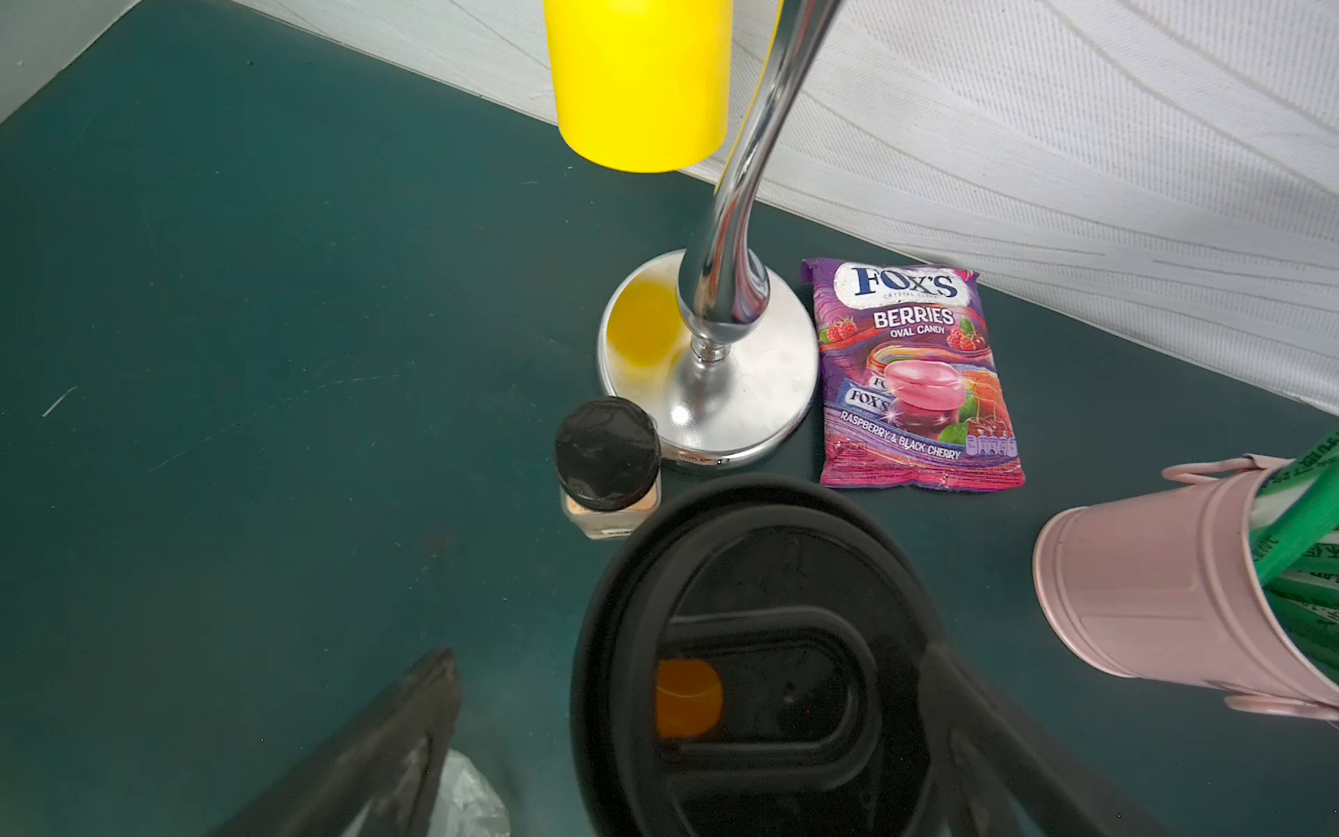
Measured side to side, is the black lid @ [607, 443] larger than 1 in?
yes
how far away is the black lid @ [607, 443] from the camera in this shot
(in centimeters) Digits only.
19.1
